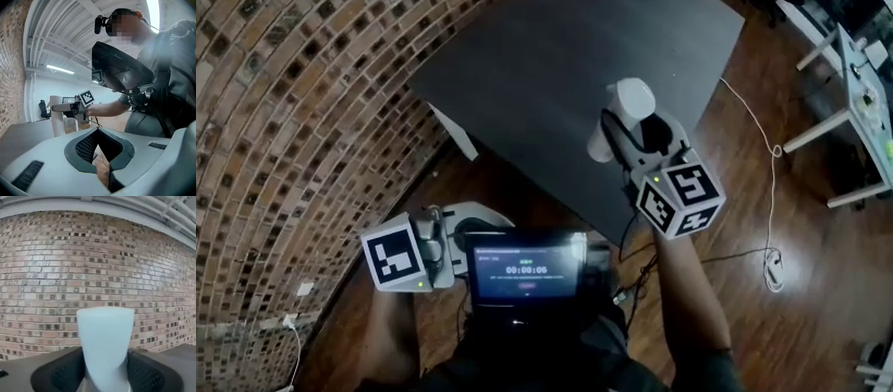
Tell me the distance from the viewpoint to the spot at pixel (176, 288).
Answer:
Looks like 1.031 meters.
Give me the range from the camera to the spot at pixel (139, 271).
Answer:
Its depth is about 0.967 meters.
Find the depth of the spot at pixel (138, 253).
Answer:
The camera is 1.019 meters from the spot at pixel (138, 253).
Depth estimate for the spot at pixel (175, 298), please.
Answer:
That's 0.995 meters.
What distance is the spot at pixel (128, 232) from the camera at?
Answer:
Around 1.066 meters.
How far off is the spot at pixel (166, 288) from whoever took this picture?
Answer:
I'd estimate 0.996 meters.
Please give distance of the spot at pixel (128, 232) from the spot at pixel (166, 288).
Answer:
About 0.827 meters, straight-line.
